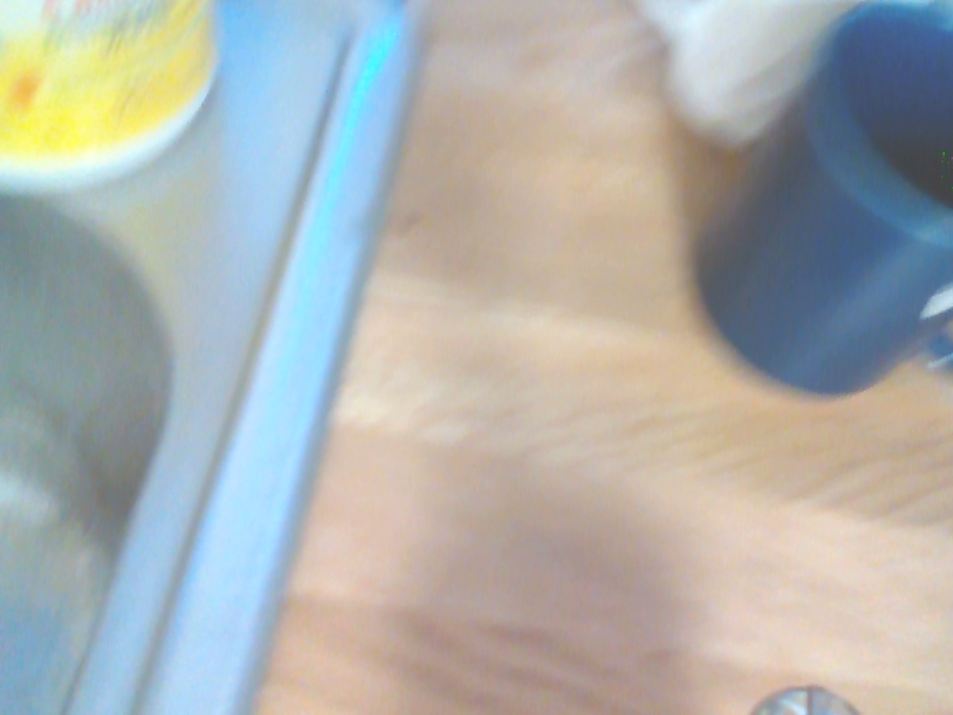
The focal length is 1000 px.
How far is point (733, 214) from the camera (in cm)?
31.1
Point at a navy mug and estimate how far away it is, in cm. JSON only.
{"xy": [905, 242], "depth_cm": 26.1}
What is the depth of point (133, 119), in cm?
29.1
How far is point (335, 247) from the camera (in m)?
0.308
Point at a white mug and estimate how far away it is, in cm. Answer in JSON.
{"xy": [745, 28], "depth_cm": 34.0}
